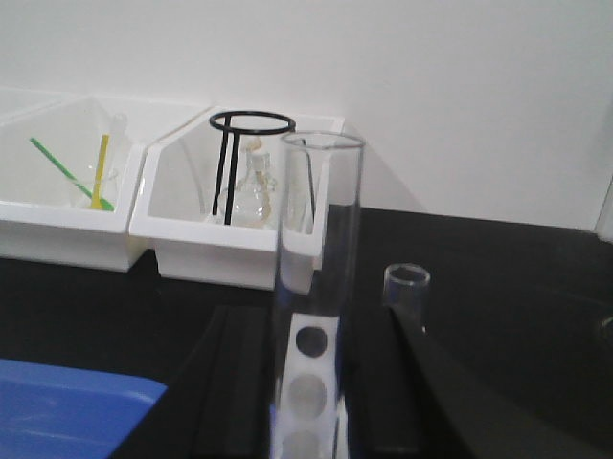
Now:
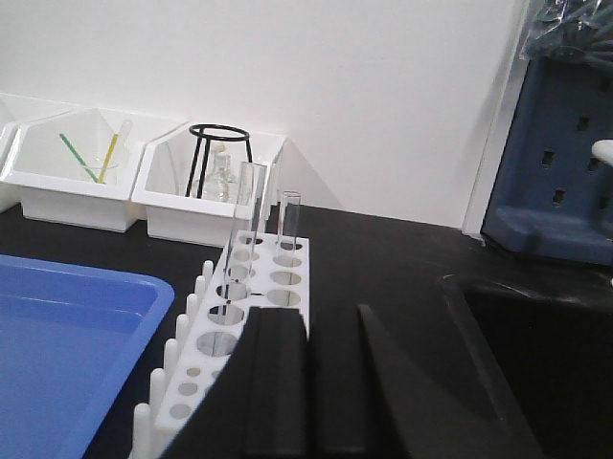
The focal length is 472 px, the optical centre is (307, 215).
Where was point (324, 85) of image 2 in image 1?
[394, 42]
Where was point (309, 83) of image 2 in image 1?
[373, 41]
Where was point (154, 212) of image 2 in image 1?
[164, 246]
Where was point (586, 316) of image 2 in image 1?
out of view
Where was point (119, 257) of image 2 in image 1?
[114, 320]
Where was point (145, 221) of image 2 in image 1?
[154, 254]
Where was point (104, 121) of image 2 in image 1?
[105, 114]
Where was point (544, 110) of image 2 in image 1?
out of view
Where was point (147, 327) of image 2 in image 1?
out of view
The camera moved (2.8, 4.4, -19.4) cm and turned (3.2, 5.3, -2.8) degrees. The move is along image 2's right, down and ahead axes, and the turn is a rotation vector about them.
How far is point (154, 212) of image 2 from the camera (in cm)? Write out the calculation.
Same point in image 1: (164, 246)
Lens distortion: small
Corrected for the turn = (164, 246) rotated by (-3.2, -5.3, 2.8) degrees = (112, 266)
Parallax in y = 266 - 212 = 54 px
Pixels from centre = 266 - 215 = 51 px
Depth = (focal length * move down - pixels from centre * move ahead) / parallax = (472 * 4.4 - 51 * (-19.4)) / 54 = (2076.8 - (-989.4)) / 54 = 3066.2 / 54 = 56.8 cm
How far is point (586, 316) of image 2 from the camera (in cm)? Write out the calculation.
Same point in image 1: out of view, so can't triangulate
Depth by eye: about 58.6 cm
